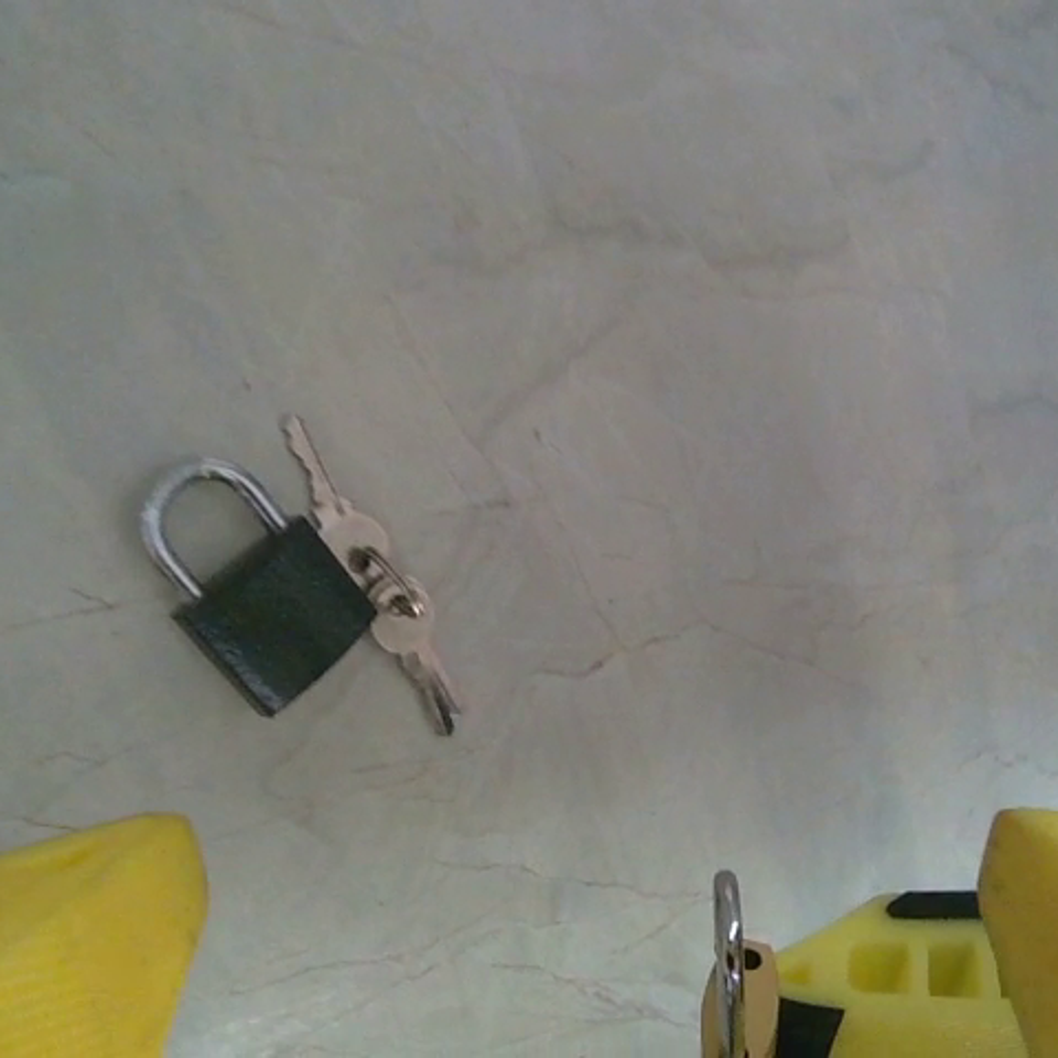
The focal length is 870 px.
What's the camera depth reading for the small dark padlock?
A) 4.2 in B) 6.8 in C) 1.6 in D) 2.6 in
B) 6.8 in
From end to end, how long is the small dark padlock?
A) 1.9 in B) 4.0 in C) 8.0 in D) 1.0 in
A) 1.9 in
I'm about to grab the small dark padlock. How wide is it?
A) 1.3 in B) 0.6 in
A) 1.3 in
